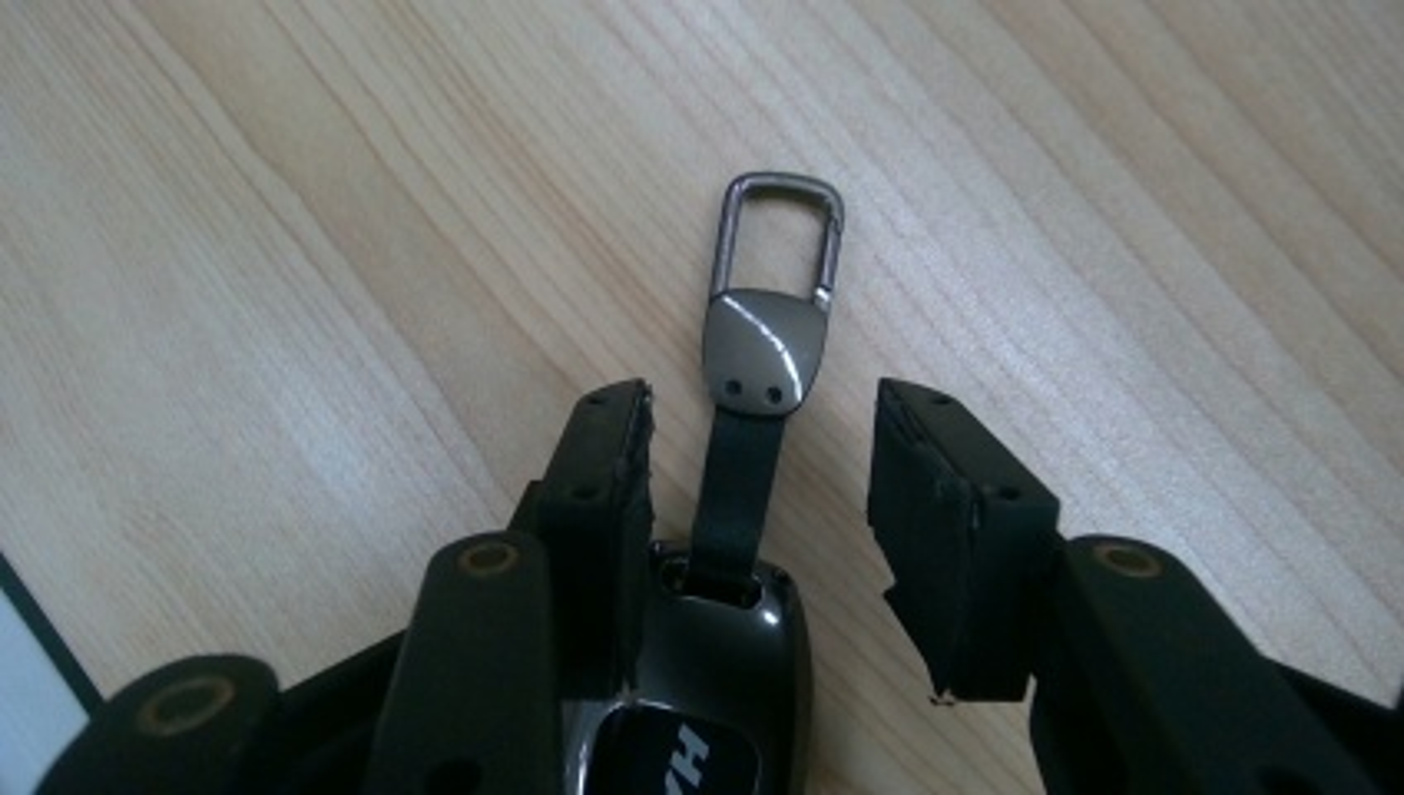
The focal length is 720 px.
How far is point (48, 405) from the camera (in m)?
0.139
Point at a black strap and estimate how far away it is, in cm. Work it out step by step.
Pixel: (743, 448)
Opposite edges: (716, 590), (750, 418)
Size in pixels = √((750 - 716)² + (590 - 418)²) = 175 px
Real size ≈ 2.8 cm
Depth = focal length · real size / size in pixels = 720 · 2.8 / 175 = 11.5 cm
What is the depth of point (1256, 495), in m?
0.123
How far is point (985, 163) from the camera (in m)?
0.128
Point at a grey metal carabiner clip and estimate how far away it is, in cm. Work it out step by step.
Pixel: (763, 326)
Opposite edges: (753, 411), (789, 176)
Size in pixels = √((789 - 753)² + (411 - 176)²) = 238 px
Real size ≈ 4.2 cm
Depth = focal length · real size / size in pixels = 720 · 4.2 / 238 = 12.7 cm
